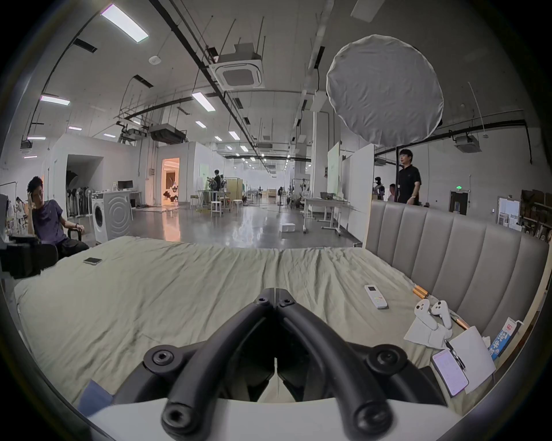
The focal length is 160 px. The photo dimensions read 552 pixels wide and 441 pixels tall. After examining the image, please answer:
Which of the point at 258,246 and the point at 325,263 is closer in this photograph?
the point at 325,263

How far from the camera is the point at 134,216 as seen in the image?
4181mm

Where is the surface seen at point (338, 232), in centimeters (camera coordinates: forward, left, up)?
(336.3, -134.0, -26.8)

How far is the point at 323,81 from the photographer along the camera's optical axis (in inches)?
129.76

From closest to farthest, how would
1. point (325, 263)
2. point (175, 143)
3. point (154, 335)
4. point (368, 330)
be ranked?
point (154, 335), point (368, 330), point (325, 263), point (175, 143)

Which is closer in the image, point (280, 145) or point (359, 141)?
point (359, 141)

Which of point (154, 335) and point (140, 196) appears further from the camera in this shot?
point (140, 196)

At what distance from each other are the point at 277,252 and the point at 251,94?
23.143 feet

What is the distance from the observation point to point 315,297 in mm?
536

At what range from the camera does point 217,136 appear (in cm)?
698.6

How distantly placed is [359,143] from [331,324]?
24.434 feet

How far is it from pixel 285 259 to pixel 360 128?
1085 millimetres

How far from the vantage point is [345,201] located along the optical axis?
3.306 metres

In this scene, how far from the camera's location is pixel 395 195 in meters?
1.197

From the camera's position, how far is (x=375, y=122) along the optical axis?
0.883 meters

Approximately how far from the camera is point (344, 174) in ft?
12.290

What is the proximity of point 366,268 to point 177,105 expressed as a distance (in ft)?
27.098

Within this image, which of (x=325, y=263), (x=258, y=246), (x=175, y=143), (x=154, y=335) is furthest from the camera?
(x=175, y=143)

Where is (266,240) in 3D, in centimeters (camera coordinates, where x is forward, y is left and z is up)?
(282.3, 16.2, -35.1)

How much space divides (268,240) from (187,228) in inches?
77.36

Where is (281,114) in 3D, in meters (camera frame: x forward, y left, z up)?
(6.372, -0.255, 4.782)

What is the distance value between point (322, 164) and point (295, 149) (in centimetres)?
206.6

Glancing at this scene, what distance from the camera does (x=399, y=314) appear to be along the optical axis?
1.270 ft
